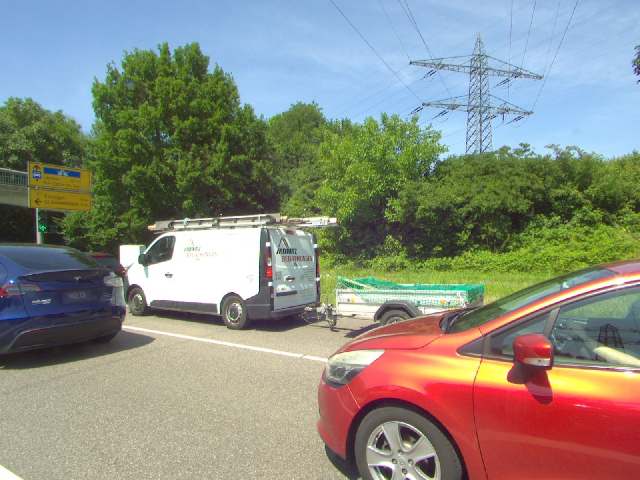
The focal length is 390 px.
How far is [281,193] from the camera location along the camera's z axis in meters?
28.2

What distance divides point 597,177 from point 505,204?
5.32 m

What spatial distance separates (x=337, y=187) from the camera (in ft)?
66.7

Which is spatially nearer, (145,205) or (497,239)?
(497,239)

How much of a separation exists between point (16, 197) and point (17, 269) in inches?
1229

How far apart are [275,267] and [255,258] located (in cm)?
39

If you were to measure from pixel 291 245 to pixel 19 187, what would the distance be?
3049 centimetres

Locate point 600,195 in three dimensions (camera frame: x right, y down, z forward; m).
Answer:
(12.11, -1.84, 16.83)

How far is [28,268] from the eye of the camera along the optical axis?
5166 millimetres

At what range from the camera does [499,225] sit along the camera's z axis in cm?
1740

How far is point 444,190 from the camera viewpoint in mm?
17102

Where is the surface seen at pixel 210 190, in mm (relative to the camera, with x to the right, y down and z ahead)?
(-6515, -2843, 23499)

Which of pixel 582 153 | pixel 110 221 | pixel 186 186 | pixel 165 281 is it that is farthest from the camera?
pixel 110 221

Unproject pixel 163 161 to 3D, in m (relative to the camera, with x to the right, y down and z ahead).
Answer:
(-11.52, -5.58, 29.12)

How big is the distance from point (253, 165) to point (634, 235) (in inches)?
807

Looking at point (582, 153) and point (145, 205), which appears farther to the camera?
point (145, 205)

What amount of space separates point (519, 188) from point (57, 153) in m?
37.1

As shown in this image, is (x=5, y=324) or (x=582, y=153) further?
(x=582, y=153)

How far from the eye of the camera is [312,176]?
27.8 meters

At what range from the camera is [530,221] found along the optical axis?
1852cm

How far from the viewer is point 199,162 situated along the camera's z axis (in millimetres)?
22439

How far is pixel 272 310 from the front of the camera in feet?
23.6

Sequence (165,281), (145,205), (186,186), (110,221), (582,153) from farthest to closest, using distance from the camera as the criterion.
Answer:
(110,221) → (145,205) → (186,186) → (582,153) → (165,281)
